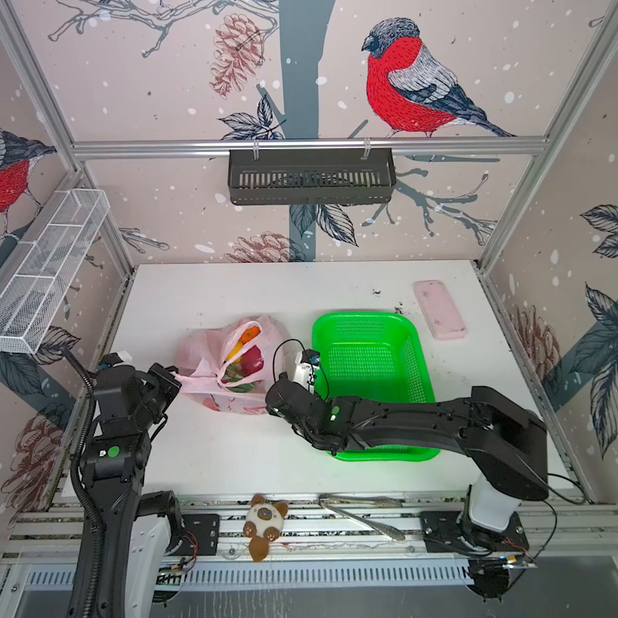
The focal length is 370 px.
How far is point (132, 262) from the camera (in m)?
1.279
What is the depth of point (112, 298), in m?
1.221
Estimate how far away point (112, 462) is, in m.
0.516
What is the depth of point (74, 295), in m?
1.010
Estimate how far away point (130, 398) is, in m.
0.576
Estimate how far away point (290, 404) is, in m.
0.624
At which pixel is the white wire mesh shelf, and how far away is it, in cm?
(34, 284), 77.9 cm
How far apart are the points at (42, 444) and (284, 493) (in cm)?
55.9
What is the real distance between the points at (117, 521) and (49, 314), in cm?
43.5
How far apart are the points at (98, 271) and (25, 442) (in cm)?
52.1
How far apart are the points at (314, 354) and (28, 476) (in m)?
0.671
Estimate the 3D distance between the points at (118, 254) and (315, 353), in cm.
80.0
